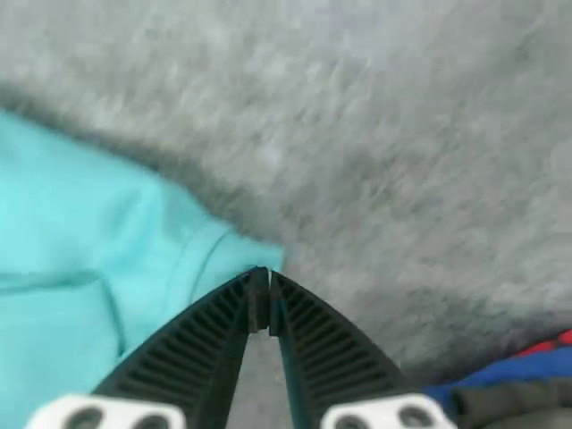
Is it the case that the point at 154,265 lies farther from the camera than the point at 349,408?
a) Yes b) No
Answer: a)
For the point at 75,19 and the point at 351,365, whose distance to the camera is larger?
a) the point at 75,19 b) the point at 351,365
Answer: a)
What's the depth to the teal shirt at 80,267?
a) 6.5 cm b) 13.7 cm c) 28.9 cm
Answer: b)
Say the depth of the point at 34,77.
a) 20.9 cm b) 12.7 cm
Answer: b)
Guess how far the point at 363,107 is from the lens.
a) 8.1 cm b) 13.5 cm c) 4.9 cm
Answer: b)
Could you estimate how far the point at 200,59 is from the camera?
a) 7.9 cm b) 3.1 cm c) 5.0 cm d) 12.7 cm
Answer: d)
